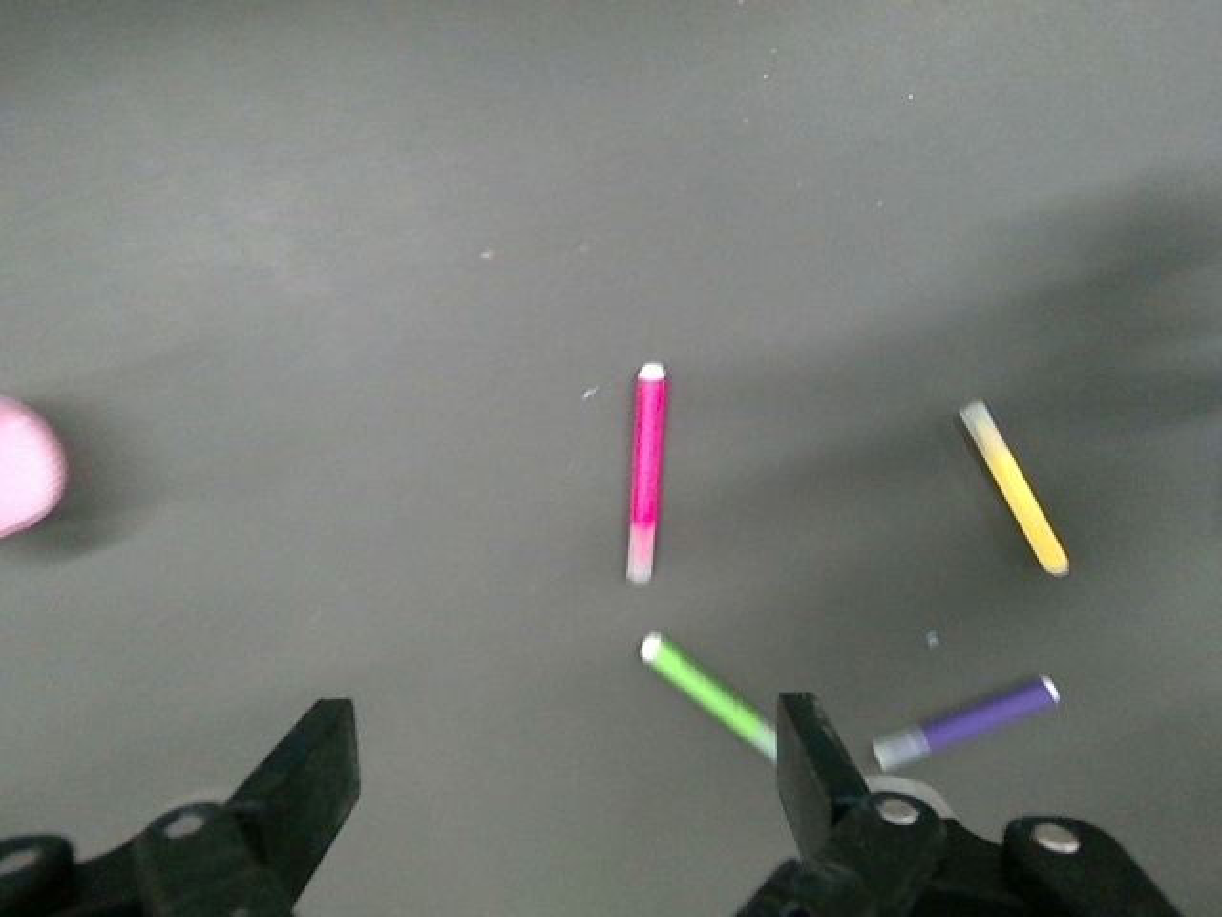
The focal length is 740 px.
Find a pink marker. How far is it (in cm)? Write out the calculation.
Position in the image: (648, 476)
Endpoints: (641, 583), (652, 362)
Size in the image = √((652 - 641)² + (583 - 362)²) = 221 px
Real size ≈ 14.1 cm
Depth = focal length × real size / size in the image = 740 × 14.1 / 221 = 47.2 cm
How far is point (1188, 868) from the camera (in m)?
0.568
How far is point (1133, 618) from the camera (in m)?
0.512
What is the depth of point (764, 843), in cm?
53.1
